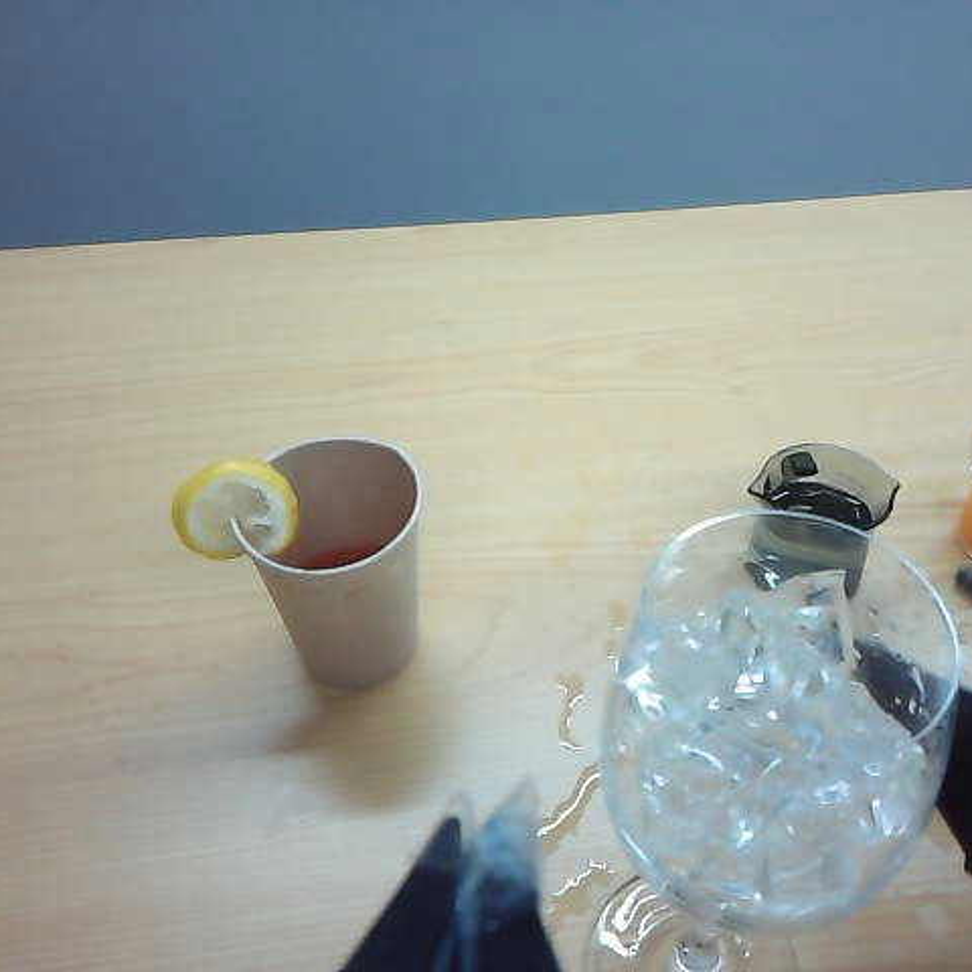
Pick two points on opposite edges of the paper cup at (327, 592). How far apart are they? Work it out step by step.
Physical span ≈ 10.6 cm
Opposite edges: (324, 683), (334, 438)
Apparent span = √((334 − 324)² + (683 − 438)²) = 245 px
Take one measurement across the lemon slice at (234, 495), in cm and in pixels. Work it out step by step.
Physical span ≈ 3.7 cm
Opposite edges: (234, 460), (234, 555)
Apparent span = 555 − 460 = 95 px
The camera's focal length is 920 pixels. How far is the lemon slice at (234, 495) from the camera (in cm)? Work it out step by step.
Distance from the camera = focal length × physical span ÷ apparent span = 920 × 3.7 ÷ 95 = 35.8 cm
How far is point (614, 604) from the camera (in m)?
0.442
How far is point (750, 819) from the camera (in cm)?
19.2
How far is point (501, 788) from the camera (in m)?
0.374
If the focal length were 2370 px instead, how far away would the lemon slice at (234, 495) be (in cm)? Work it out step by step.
Distance from the camera = focal length × physical span ÷ apparent span = 2370 × 3.7 ÷ 95 = 92.3 cm
